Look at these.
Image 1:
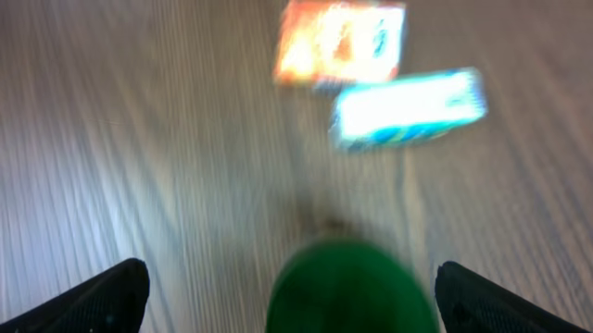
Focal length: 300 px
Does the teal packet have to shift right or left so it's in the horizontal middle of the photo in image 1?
Left.
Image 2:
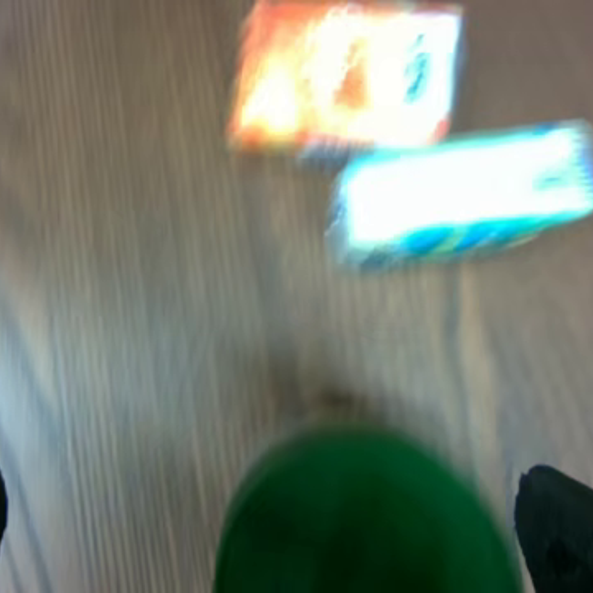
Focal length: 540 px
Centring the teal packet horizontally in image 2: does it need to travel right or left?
Left.
